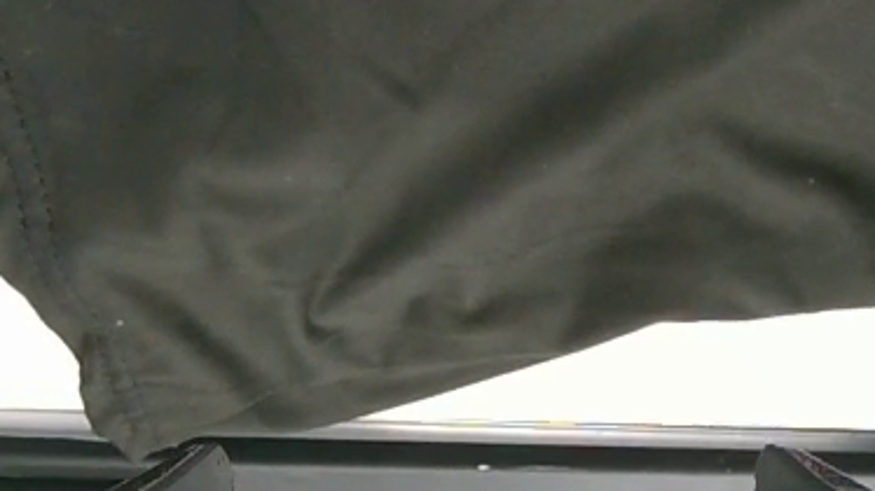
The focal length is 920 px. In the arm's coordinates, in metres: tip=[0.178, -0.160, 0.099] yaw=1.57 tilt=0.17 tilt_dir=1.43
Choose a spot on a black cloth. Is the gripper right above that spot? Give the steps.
Black cloth: pixel (565, 87)
Where the gripper would land: (429, 142)
Error right in the picture ≈ 0.029 m
Error up in the picture ≈ 0.011 m
Picture right, in the arm's axes = (cos(yaw), sin(yaw)) = (cos(1.57), sin(1.57)) = (0.001, 1.000)
Picture up, in the arm's axes = (-sin(yaw), cos(yaw)) = (-1.000, 0.001)
Move = error right × picture right + error up × picture up = 0.029 × (0.001, 1.000) + 0.011 × (-1.000, 0.001) = (-0.011, 0.029) m
Goal = tip + move = (0.178, -0.160) + (-0.011, 0.029) = (0.167, -0.131) m
Distance to move = √((-0.011)² + 0.029²) = 0.031 m
Lined up (within 0.02 m)? 0.031 ≥ 0.02, so no
